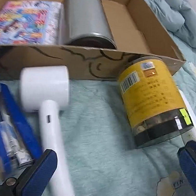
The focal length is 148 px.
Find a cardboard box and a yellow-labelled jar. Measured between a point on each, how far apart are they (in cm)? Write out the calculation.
Cardboard box: pixel (79, 64), depth: about 19.8 cm
Yellow-labelled jar: pixel (152, 99), depth: about 18.0 cm
Difference across the image: about 10.9 cm
Depth difference = 19.8 - 18.0 = 1.8 cm
Distance = sqrt(difference across the image^2 + depth difference^2) = sqrt(10.9^2 + 1.8^2) = 11.0 cm
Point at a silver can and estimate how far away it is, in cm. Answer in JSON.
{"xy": [86, 19], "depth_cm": 18.3}
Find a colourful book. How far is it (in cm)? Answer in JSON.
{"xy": [26, 22], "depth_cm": 19.1}
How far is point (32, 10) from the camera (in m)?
0.208
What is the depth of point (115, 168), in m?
0.184
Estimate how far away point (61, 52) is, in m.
0.166
